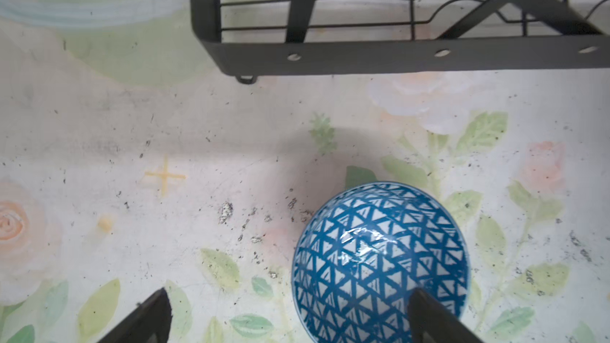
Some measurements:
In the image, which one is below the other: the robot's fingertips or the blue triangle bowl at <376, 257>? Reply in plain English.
In the image, the robot's fingertips are below the blue triangle bowl at <376, 257>.
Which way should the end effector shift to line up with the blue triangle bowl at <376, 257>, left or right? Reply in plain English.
My answer: right.
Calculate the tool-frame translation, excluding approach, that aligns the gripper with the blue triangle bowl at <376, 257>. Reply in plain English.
Go 6.8cm right and 5.5cm down.
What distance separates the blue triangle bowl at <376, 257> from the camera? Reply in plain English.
Approximately 18.7cm.
